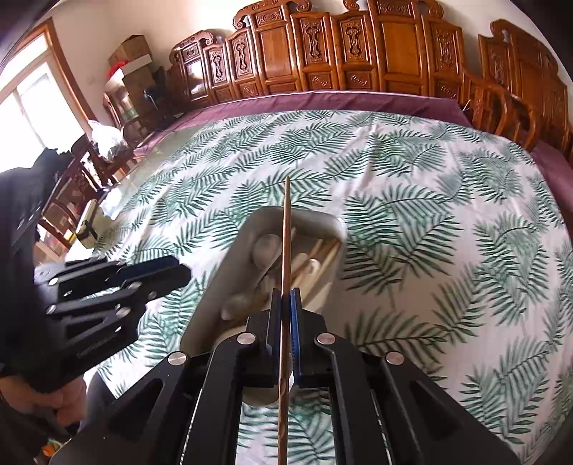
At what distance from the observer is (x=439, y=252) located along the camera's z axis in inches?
9.18

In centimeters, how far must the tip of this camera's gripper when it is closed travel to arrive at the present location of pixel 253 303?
13.3

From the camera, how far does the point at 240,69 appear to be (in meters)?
1.096

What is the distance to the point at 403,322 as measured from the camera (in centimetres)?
20.2

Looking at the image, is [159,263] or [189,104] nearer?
[159,263]

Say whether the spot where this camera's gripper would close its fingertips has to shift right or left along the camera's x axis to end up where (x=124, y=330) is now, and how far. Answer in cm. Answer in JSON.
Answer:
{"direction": "left", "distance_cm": 8.2}

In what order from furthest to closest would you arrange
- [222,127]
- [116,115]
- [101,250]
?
[116,115], [222,127], [101,250]

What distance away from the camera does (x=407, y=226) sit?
26.8 cm

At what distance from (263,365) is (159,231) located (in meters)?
0.413

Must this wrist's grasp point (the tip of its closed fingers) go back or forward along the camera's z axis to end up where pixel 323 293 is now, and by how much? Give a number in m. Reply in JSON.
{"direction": "forward", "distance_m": 0.108}

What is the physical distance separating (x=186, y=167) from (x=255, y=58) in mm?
1056

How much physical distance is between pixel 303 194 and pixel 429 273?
0.223 meters

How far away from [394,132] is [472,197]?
0.776 feet

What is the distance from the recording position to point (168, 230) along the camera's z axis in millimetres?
388

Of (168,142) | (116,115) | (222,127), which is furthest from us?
(116,115)

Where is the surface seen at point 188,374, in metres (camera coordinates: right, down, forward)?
(-0.035, 0.048, 0.063)

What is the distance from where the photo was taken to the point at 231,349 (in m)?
0.073

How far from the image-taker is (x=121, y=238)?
1.403ft

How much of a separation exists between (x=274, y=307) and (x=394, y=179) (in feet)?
1.041

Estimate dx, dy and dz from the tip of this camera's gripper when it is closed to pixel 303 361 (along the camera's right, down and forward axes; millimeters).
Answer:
(6, 7, -57)

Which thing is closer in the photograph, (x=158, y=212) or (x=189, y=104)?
(x=158, y=212)

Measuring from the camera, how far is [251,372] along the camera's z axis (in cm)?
6.7

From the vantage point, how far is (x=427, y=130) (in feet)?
1.290

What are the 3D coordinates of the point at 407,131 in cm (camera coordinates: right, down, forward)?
(27.9, -25.2, 40.4)

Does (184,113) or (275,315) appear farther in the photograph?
(184,113)

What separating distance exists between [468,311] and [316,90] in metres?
1.241

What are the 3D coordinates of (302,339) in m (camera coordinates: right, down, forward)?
(0.007, 0.039, 0.082)
